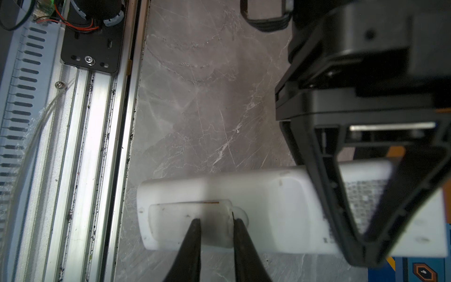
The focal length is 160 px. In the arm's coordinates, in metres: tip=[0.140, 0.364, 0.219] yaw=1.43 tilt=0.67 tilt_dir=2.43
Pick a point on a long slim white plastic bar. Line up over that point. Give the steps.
Long slim white plastic bar: pixel (268, 195)
Spot straight below the gripper: (216, 225)
Error right in the image ≈ 0.026 m
Error up in the image ≈ 0.017 m
Image right, in the arm's axes = (cos(yaw), sin(yaw)) = (cos(1.43), sin(1.43)) = (0.140, 0.990)
Image up, in the arm's axes = (-sin(yaw), cos(yaw)) = (-0.990, 0.140)
Move = error right × image right + error up × image up = 0.026 × (0.140, 0.990) + 0.017 × (-0.990, 0.140) = (-0.013, 0.028) m
Goal = tip + move = (0.140, 0.364) + (-0.013, 0.028) = (0.127, 0.392) m
Length of the move = √((-0.013)² + 0.028²) = 0.031 m
Lined up before the move (within 0.02 m)? 0.031 ≥ 0.02, so no
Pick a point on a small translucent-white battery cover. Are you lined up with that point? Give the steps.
Small translucent-white battery cover: pixel (175, 224)
Spot straight below the gripper: (216, 225)
Error right in the image ≈ -0.022 m
Error up in the image ≈ -0.004 m
Image right, in the arm's axes = (cos(yaw), sin(yaw)) = (cos(1.43), sin(1.43)) = (0.140, 0.990)
Image up, in the arm's axes = (-sin(yaw), cos(yaw)) = (-0.990, 0.140)
Move = error right × image right + error up × image up = -0.022 × (0.140, 0.990) + (-0.004) × (-0.990, 0.140) = (0.001, -0.022) m
Goal = tip + move = (0.140, 0.364) + (0.001, -0.022) = (0.141, 0.342) m
Length of the move = √(0.001² + (-0.022)²) = 0.022 m
Lined up (within 0.02 m)? 0.022 ≥ 0.02, so no
